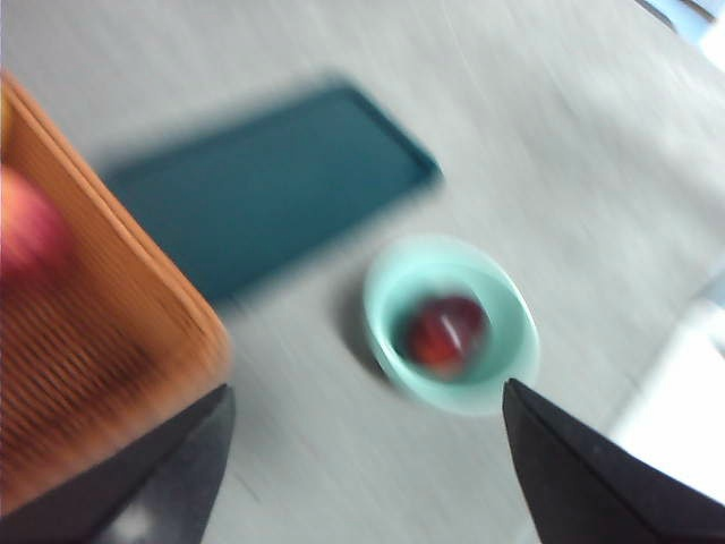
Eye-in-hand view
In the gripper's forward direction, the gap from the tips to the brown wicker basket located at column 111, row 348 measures 18 centimetres.
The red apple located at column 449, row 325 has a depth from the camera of 35 centimetres.
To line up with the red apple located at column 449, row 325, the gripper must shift right.
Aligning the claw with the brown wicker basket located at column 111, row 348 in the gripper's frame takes 16 centimetres left and 9 centimetres down.
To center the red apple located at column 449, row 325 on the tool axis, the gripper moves 5 centimetres right and 9 centimetres down.
